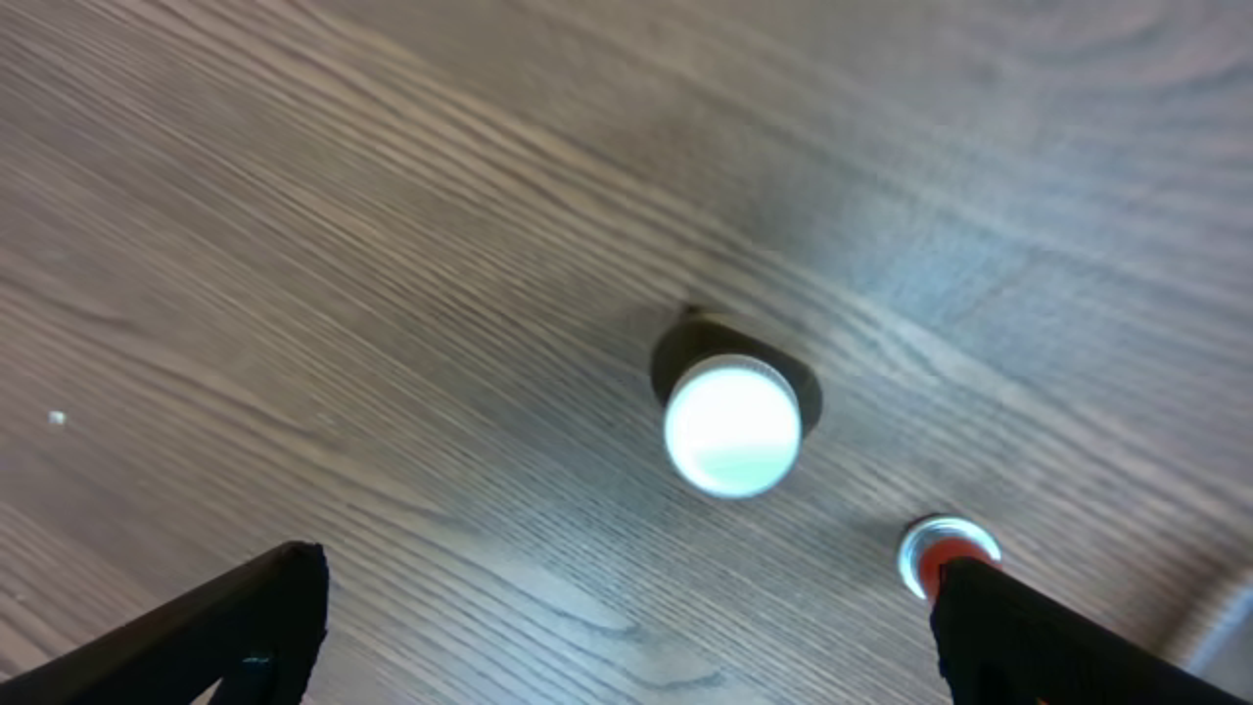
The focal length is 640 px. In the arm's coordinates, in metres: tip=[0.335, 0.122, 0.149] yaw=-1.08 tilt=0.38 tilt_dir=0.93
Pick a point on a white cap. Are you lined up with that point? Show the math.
White cap: pixel (733, 412)
Spot straight below the gripper: (664, 471)
Gap right in the image ≈ 0.016 m
Gap up in the image ≈ 0.014 m
Image right, in the arm's axes = (cos(yaw), sin(yaw)) = (cos(-1.08), sin(-1.08)) = (0.471, -0.882)
Image up, in the arm's axes = (-sin(yaw), cos(yaw)) = (0.882, 0.471)
Move = gap right × image right + gap up × image up = 0.016 × (0.471, -0.882) + 0.014 × (0.882, 0.471) = (0.020, -0.008) m
New position = tip + move = (0.335, 0.122) + (0.020, -0.008) = (0.355, 0.114) m
Length of the move = √(0.020² + (-0.008)²) = 0.022 m
Lined up (within 0.02 m)? 0.022 ≥ 0.02, so no
